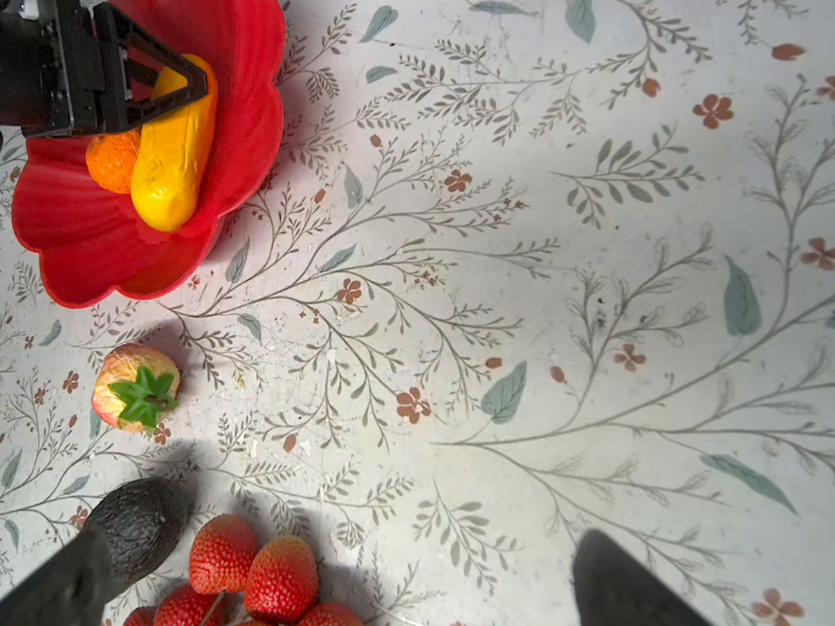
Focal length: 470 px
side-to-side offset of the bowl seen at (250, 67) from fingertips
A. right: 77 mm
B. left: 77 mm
B
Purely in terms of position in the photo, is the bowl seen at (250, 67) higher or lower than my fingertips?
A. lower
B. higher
B
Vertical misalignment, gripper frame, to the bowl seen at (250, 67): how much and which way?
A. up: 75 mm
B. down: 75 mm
A
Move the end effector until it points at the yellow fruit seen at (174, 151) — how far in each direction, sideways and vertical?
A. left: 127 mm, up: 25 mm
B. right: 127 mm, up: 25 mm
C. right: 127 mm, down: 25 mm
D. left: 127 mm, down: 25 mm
A
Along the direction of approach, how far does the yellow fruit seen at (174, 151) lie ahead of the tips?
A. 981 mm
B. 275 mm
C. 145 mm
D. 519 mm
B
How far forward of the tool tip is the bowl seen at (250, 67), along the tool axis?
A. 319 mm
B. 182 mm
A
